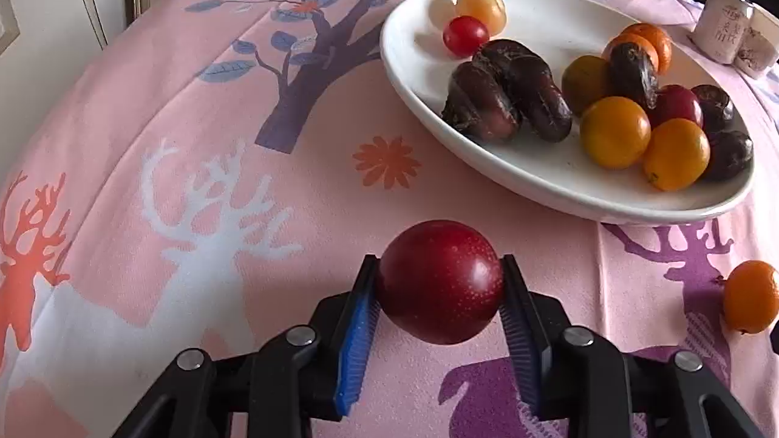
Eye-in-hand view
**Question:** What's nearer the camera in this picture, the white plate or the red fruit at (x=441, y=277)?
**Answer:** The red fruit

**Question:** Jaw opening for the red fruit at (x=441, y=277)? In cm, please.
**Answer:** 3.6 cm

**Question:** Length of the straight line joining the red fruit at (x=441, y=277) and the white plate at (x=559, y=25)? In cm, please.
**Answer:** 27.6 cm

